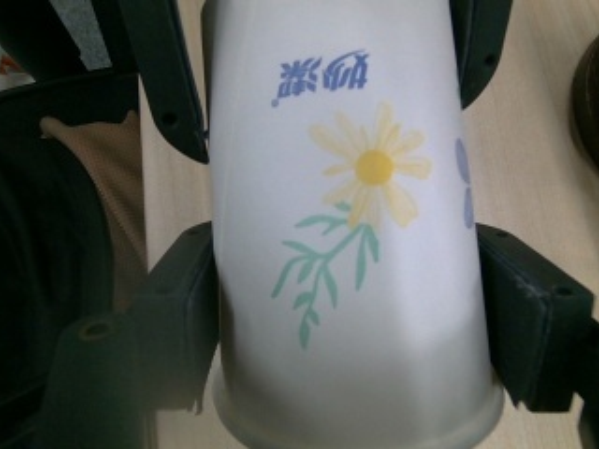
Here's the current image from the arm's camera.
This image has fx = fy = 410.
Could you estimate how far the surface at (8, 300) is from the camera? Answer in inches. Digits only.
8.6

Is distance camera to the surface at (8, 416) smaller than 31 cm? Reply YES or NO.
YES

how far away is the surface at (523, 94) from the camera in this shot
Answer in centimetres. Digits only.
18.0

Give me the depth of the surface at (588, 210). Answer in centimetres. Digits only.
16.7

